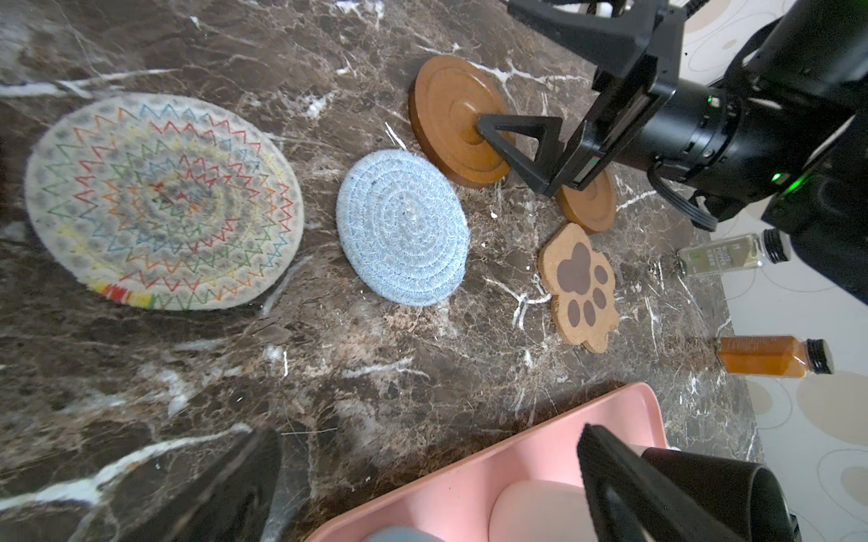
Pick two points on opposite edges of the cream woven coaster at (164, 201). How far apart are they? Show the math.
Real size ≈ 10.1 cm
Edge pixels: (159, 309), (168, 95)
Size in pixels = √((168 - 159)² + (309 - 95)²) = 214 px
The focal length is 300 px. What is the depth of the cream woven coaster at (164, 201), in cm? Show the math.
Depth = focal length × real size / size in pixels = 300 × 10.1 / 214 = 14.2 cm
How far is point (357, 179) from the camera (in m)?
0.202
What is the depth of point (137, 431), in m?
0.133
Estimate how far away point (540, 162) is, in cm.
26.4
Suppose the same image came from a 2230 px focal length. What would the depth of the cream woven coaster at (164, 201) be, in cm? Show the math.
Depth = focal length × real size / size in pixels = 2230 × 10.1 / 214 = 105.2 cm
